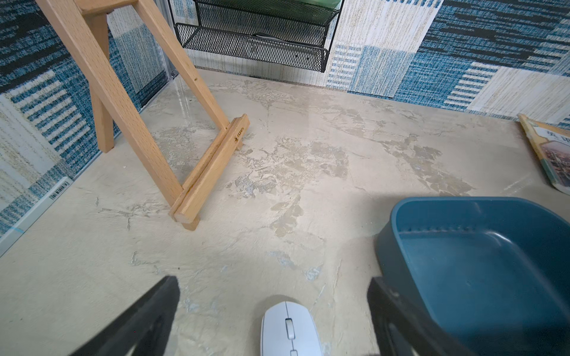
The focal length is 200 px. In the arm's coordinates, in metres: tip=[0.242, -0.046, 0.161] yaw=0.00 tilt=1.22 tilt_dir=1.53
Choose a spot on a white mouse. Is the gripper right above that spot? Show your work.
White mouse: at (288, 329)
Spot straight below the gripper: (260, 326)
Offset right in the picture ~ 0.026 m
Offset up in the picture ~ -0.002 m
Picture right, in the arm's axes = (cos(yaw), sin(yaw)) = (cos(0.00), sin(0.00)) = (1.000, 0.000)
Picture up, in the arm's axes = (-sin(yaw), cos(yaw)) = (0.000, 1.000)
Move = offset right * picture right + offset up * picture up = 0.026 * (1.000, 0.000) + (-0.002) * (0.000, 1.000) = (0.026, -0.002) m
Target = tip + move = (0.242, -0.046) + (0.026, -0.002) = (0.268, -0.048) m
Distance to move = sqrt(0.026**2 + (-0.002)**2) = 0.026 m
Lined up (within 0.02 m)? 0.026 >= 0.02, so no
